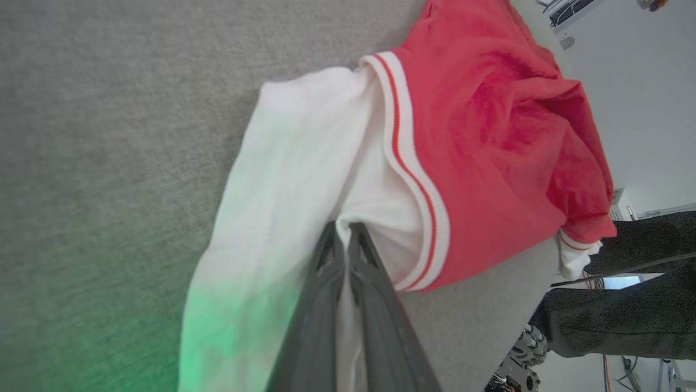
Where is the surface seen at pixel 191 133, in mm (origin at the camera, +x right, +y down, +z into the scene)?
(-62, -21, 105)

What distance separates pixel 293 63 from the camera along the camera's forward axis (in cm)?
14.0

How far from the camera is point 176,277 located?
0.091 m

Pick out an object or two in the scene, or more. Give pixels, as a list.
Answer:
- white fabric [305,163]

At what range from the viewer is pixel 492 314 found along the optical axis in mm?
184

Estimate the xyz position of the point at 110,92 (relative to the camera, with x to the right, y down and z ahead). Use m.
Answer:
(-0.087, -0.035, 0.095)

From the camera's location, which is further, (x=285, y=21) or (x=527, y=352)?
(x=527, y=352)

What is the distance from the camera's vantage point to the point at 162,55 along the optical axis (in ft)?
0.354

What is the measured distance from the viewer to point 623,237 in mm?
698

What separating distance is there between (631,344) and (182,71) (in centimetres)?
87.6

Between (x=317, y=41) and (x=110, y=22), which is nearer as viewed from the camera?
(x=110, y=22)

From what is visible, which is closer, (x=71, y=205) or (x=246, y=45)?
(x=71, y=205)

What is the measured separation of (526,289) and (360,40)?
8.96 inches

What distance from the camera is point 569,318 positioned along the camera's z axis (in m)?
0.604

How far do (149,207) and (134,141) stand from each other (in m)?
0.025

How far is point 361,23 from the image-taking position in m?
0.176

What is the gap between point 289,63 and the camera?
0.454 ft

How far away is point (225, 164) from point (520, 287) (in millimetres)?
230
